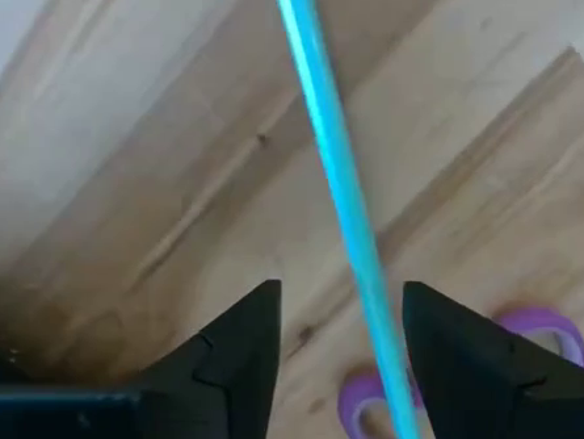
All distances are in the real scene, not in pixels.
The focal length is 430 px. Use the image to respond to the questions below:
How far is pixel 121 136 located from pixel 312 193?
5.0 centimetres

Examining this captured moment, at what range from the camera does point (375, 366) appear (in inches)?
5.18

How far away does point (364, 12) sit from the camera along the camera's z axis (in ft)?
0.32

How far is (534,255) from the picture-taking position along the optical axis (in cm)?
12.0

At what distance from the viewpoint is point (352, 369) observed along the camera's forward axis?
0.13 metres

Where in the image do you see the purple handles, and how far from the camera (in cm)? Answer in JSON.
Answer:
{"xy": [532, 327], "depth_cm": 12.5}

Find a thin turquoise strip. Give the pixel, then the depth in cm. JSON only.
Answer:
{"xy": [339, 187], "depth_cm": 10.8}

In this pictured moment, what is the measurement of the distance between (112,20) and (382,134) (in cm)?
6.9

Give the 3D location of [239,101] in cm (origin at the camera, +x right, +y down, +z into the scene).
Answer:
(-1.3, -2.9, 10.5)

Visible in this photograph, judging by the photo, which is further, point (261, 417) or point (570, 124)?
point (570, 124)

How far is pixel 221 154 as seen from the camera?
0.357ft

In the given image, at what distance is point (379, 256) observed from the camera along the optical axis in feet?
0.39

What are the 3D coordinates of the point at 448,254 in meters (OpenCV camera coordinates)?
(0.045, 0.010, 0.120)

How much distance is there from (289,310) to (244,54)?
0.07 metres

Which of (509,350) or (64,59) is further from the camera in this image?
(64,59)

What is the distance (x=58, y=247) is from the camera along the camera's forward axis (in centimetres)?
11.6

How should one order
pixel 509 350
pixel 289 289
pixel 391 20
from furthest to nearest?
pixel 289 289
pixel 391 20
pixel 509 350

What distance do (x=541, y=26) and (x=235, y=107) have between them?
0.08 metres

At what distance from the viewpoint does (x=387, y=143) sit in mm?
109
